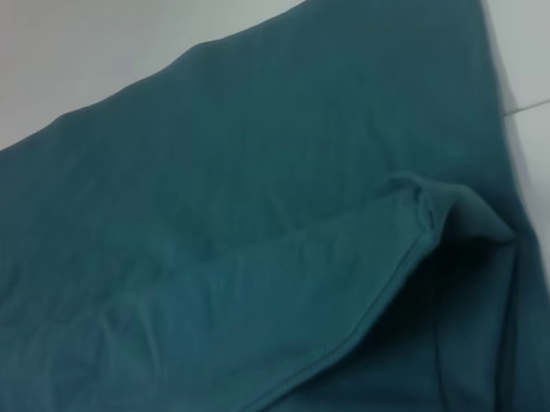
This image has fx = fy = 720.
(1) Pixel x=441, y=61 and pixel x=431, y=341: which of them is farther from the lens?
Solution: Pixel x=441, y=61
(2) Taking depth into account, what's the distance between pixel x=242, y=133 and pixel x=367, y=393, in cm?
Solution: Approx. 21.5 cm
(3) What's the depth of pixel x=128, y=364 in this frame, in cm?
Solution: Approx. 39.3 cm
